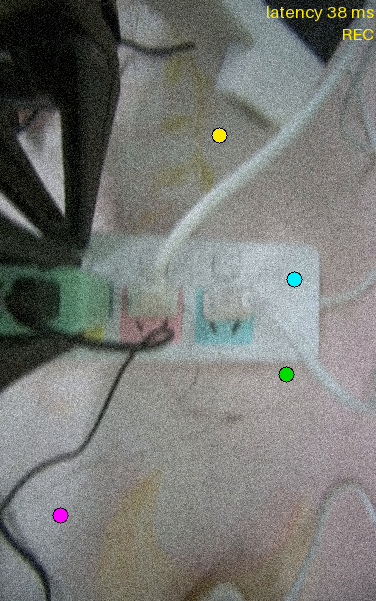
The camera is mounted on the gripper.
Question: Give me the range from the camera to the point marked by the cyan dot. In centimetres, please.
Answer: about 14.1cm

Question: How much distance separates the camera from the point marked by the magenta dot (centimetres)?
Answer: about 14.4cm

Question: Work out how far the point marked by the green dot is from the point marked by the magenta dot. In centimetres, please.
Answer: about 17.8cm

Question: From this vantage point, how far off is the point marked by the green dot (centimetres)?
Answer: about 16.4cm

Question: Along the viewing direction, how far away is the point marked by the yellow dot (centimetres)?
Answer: about 16.7cm

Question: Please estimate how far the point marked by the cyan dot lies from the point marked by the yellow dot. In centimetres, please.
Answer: about 12.7cm

